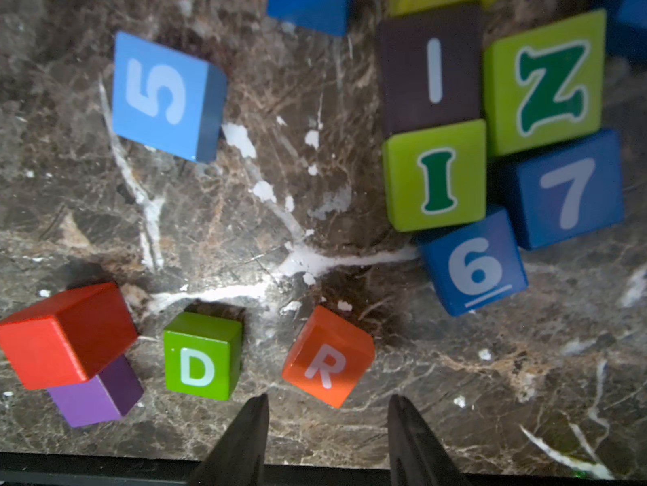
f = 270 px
the spot at (644,248) or the spot at (567,48) farther away: the spot at (644,248)
farther from lens, the red cube at pixel (64,335) or the spot at (93,446): the spot at (93,446)
true distance the spot at (67,232) to the red cube at pixel (64,335): 44 mm
the spot at (617,237) ↔ the spot at (93,446) distance: 274 mm
the spot at (644,248) distance from the spot at (320,374): 134 mm
the spot at (617,237) depth: 102 mm
